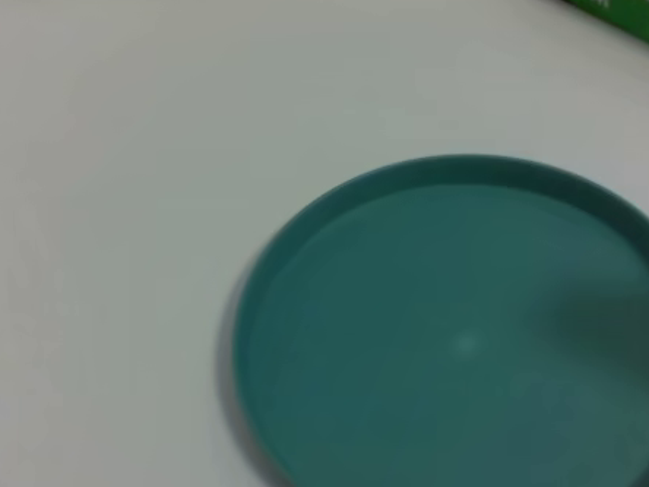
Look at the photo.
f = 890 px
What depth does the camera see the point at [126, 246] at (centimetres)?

49.6 centimetres, roughly.

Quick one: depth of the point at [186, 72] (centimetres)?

Estimated at 60.2 centimetres.

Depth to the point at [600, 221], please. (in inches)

Depth: 18.6 inches.

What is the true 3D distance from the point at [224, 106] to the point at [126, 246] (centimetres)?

About 12.8 centimetres, straight-line.

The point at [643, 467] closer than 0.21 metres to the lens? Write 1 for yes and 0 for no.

0

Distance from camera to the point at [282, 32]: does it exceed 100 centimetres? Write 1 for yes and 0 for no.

0

